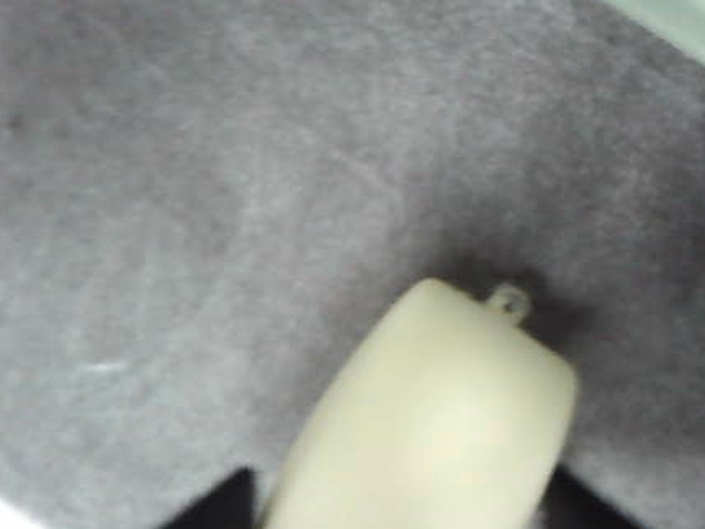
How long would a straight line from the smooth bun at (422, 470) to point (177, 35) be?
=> 8.8 cm
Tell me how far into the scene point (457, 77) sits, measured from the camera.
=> 12.5 cm
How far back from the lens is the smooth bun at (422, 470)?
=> 10.2 cm
